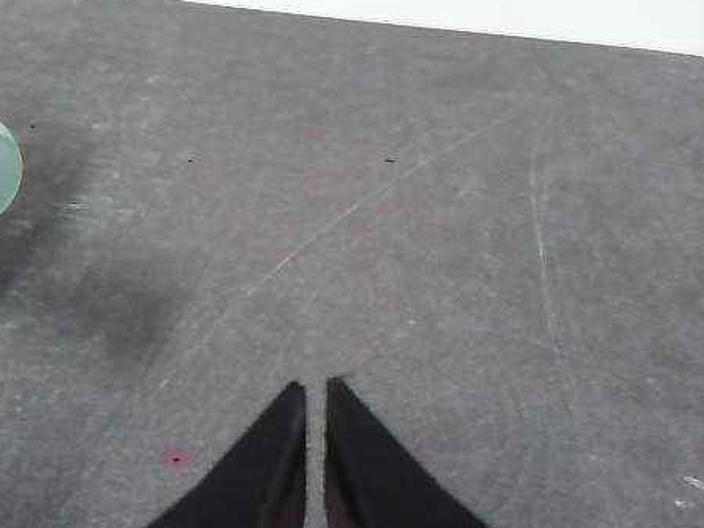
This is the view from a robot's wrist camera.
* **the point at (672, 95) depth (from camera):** 617 millimeters.
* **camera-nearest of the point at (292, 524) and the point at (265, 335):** The point at (292, 524).
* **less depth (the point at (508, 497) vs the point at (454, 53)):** The point at (508, 497).
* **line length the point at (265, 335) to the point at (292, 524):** 203 millimeters.
